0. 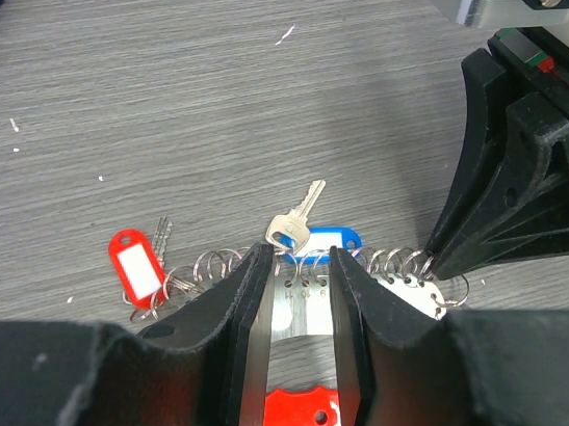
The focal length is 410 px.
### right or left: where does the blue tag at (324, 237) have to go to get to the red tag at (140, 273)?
left

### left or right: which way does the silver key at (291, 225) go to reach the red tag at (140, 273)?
left

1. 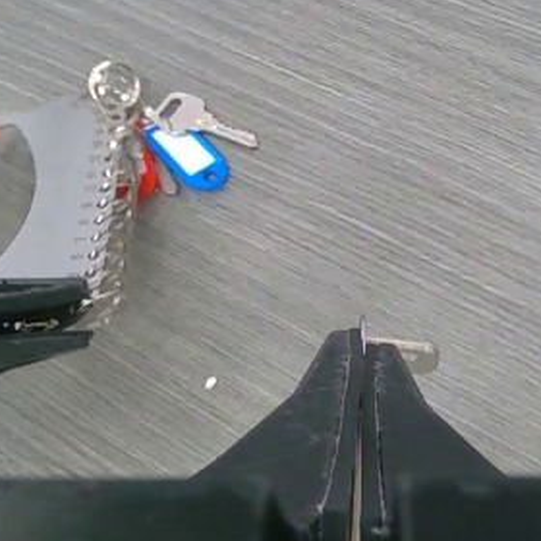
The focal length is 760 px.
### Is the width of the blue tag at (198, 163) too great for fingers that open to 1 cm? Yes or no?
yes

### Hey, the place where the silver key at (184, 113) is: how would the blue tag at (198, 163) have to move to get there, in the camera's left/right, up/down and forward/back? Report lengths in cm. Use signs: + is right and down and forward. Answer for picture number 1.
(-1, -3, 2)

